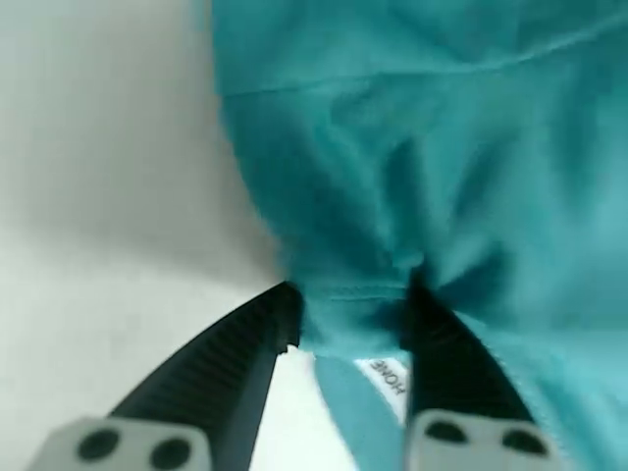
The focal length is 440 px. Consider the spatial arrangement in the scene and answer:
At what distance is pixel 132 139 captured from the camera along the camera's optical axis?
104mm

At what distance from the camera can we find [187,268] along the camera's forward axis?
12.0 cm

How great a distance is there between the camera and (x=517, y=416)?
3.20 inches

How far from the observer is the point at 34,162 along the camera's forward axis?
10.6 centimetres

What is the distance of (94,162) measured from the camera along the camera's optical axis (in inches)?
4.18

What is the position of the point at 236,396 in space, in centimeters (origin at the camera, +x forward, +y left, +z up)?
(8.8, 1.7, -3.2)

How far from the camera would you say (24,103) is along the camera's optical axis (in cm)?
10.0

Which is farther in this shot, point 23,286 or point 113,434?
point 23,286

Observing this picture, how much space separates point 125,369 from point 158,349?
13 mm

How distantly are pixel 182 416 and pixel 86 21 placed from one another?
0.083 metres

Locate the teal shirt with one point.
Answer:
(442,147)

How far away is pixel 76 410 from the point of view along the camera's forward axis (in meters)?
0.141

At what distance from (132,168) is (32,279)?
0.045 meters

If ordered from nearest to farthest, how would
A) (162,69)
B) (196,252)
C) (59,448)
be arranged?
1. (59,448)
2. (162,69)
3. (196,252)

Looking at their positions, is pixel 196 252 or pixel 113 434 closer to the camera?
pixel 113 434

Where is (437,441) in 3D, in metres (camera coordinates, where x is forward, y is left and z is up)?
(0.073, -0.019, -0.034)

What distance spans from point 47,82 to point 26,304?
0.062 meters

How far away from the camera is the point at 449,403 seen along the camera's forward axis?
84 mm
